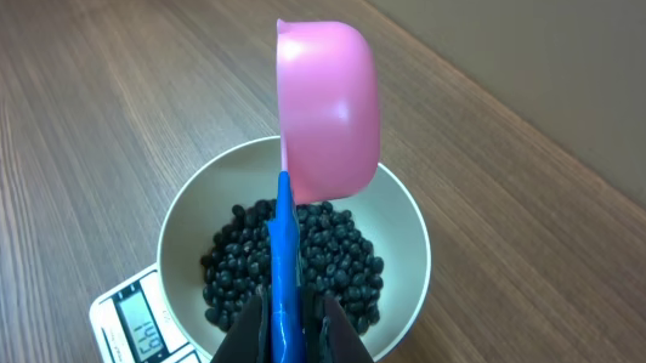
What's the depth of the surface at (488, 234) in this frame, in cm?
Roughly 37.0 centimeters.

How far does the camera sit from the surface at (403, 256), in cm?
Somewhere near 27.2 centimeters.

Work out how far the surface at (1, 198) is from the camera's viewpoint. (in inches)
Close to 14.3 inches.

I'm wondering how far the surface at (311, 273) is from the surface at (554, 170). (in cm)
The distance is about 29.3 centimeters.

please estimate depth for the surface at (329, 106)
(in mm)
The camera is 118 millimeters from the surface at (329, 106).

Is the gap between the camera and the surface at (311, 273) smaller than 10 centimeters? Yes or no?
No.

